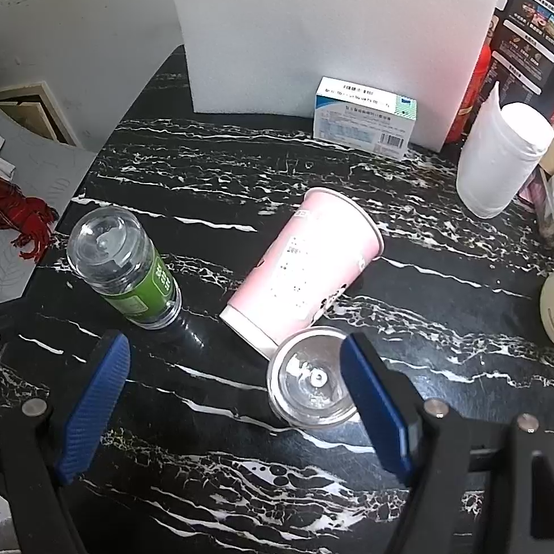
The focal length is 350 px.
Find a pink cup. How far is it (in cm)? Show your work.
Pixel: (329, 239)
Opposite edges: (242, 337), (358, 205)
Span in pixels = sqrt((358 - 242)**2 + (337 - 205)**2) = 176 px
Physical span ~ 14.3 cm
Distance = focal length * physical span / span in pixels = 350 * 14.3 / 176 = 28.4 cm
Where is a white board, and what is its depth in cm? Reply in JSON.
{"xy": [275, 16], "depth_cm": 34.1}
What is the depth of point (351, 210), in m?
0.278
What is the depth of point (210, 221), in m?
0.393
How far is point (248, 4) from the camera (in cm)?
33.5
